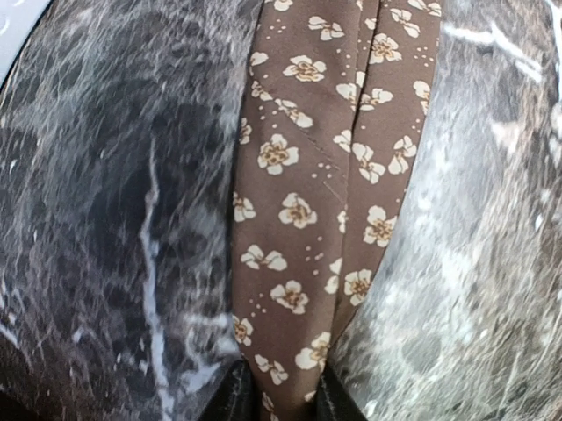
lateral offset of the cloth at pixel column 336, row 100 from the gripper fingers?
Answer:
1.6 centimetres to the right, approximately.
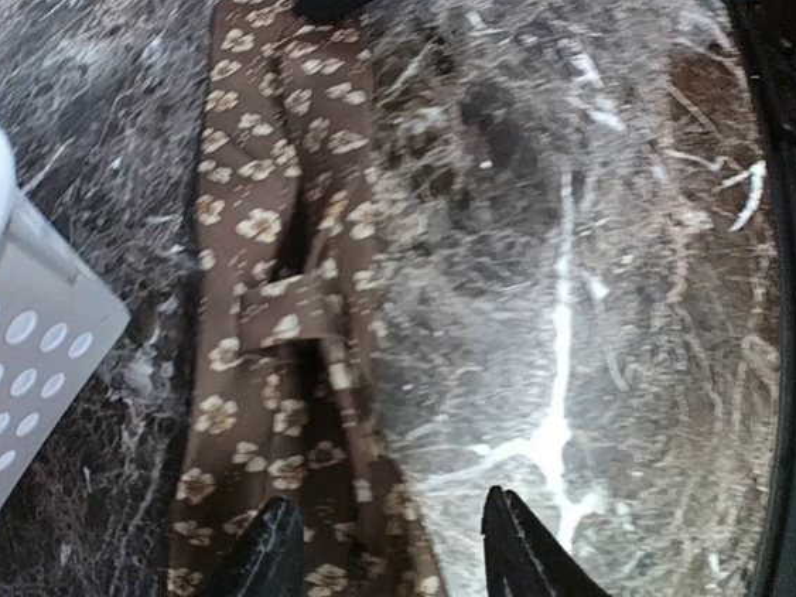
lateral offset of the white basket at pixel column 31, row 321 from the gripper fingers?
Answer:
8.1 centimetres to the left, approximately.
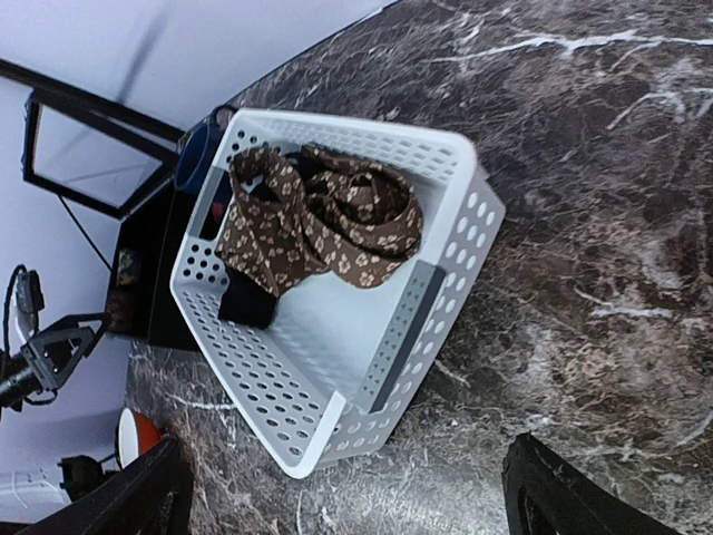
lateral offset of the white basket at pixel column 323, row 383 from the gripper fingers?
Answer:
2.0 centimetres to the left, approximately.
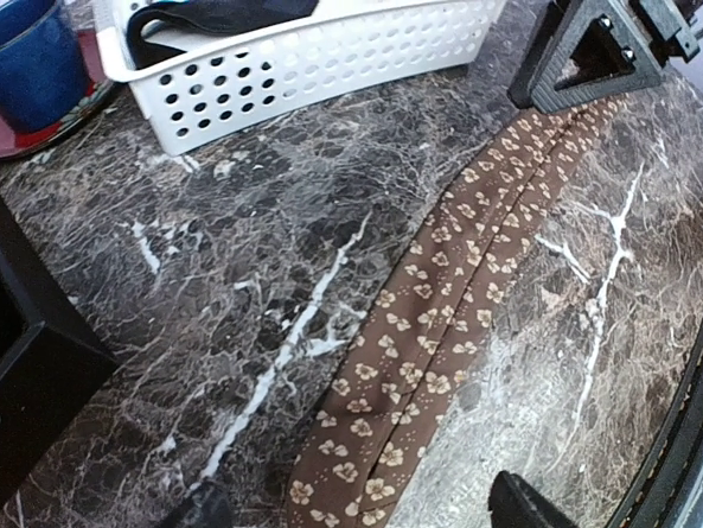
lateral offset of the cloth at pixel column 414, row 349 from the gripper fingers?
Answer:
2.9 centimetres to the right, approximately.
